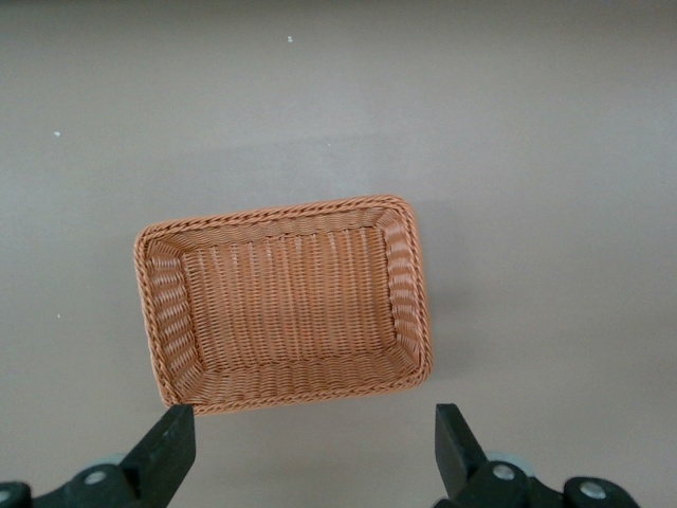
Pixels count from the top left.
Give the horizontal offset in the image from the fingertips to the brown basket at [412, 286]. My estimate is 9.6 centimeters to the right.
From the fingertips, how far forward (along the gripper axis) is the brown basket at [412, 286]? Still 34.0 centimeters.
